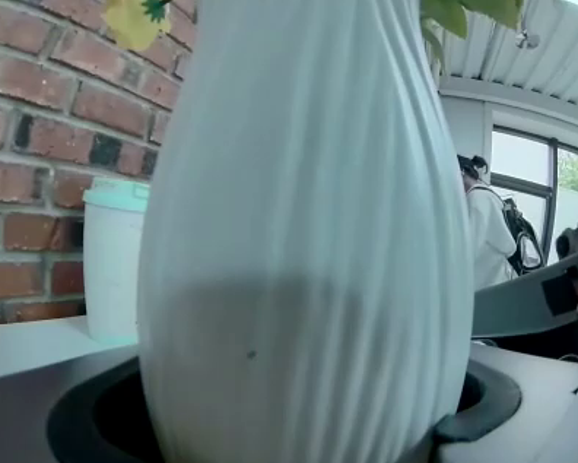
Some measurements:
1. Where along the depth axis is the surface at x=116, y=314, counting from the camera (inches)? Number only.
8.5
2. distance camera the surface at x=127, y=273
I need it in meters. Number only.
0.220
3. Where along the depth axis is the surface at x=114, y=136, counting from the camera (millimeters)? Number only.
255
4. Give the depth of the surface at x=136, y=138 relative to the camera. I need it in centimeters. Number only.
28.4
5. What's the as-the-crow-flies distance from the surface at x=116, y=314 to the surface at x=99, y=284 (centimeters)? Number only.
4.3
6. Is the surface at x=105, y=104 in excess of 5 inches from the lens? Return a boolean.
True
